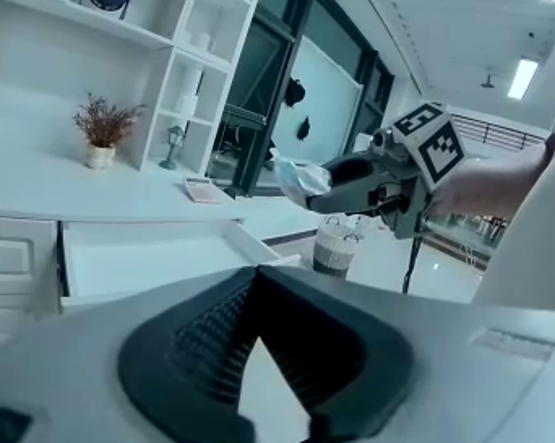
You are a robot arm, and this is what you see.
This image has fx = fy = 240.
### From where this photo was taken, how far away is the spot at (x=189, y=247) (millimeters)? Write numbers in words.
seven hundred eighty-one millimetres

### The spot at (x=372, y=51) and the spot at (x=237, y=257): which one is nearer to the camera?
the spot at (x=237, y=257)

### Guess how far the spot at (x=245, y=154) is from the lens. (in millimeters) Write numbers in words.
two thousand one hundred twenty-two millimetres

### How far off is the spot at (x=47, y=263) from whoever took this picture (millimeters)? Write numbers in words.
four hundred fifty-six millimetres

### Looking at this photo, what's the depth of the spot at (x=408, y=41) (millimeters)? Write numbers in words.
two thousand five hundred sixty-five millimetres

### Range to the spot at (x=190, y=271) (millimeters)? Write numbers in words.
six hundred eighty-seven millimetres

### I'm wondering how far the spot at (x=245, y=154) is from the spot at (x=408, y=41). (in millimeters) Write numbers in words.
two thousand seven hundred eighty-six millimetres

